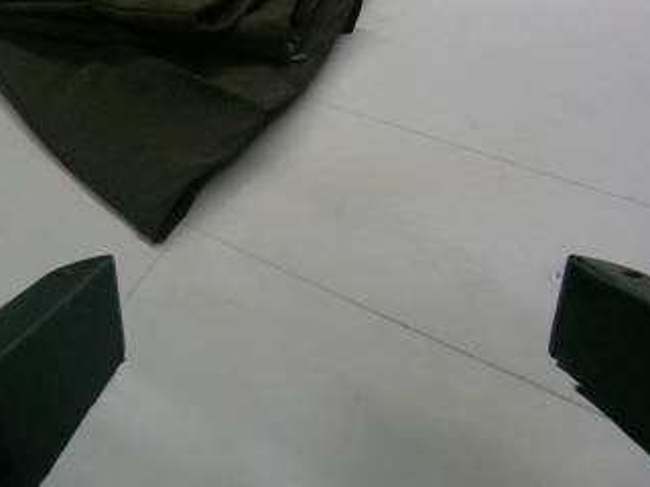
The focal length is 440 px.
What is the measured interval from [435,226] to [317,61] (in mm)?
102

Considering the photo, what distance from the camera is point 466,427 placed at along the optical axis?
0.146 metres

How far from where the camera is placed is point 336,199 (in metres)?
0.193

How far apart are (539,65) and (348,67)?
0.322ft

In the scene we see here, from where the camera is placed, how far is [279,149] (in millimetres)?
209

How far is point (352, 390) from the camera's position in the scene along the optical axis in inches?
5.98

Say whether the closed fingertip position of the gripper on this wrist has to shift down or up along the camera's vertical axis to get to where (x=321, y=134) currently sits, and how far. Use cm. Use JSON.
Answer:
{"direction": "up", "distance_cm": 5.9}

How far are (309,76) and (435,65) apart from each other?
0.070 meters

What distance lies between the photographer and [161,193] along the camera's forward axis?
0.179 m

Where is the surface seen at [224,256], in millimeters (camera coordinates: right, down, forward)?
(-41, 5, 179)

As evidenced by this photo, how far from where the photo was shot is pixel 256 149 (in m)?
0.209

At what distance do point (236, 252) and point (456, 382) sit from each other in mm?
95

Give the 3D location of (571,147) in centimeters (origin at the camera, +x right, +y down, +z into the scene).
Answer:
(11.1, -4.4, 20.7)

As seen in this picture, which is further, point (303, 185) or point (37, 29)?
point (37, 29)

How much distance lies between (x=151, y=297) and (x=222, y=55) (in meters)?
0.118

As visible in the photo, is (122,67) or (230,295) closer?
(230,295)

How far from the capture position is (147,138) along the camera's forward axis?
19.6 centimetres

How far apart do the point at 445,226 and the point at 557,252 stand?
1.70 inches

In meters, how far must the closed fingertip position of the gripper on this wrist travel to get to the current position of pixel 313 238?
0.071

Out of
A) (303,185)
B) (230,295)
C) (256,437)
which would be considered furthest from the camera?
(303,185)

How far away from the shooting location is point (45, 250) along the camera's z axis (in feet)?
0.593

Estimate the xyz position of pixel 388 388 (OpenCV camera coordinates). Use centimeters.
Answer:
(2.2, 4.9, 15.2)

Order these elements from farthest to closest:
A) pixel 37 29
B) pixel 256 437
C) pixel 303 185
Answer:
pixel 37 29, pixel 303 185, pixel 256 437

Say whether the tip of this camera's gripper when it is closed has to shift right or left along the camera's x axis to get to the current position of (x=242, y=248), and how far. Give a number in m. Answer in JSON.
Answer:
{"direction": "left", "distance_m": 0.035}

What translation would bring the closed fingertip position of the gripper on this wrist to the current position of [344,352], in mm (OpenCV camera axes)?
(6, 32, 46)

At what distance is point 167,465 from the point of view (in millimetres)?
139

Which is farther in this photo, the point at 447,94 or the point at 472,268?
the point at 447,94
